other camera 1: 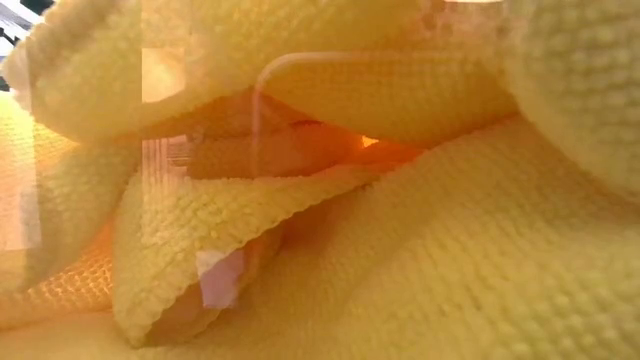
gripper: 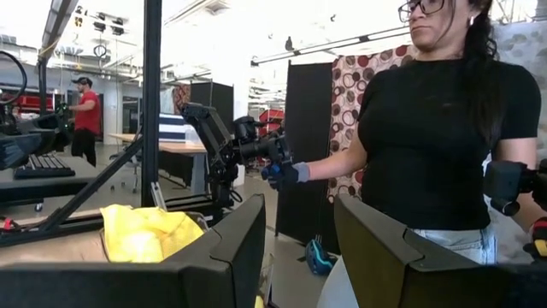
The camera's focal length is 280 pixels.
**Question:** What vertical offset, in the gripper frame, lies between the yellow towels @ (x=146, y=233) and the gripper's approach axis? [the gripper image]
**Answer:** 18.0 centimetres down.

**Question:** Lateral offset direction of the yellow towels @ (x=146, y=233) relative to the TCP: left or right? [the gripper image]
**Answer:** Left.

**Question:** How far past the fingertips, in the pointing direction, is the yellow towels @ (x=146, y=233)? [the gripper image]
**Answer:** 23.4 centimetres.

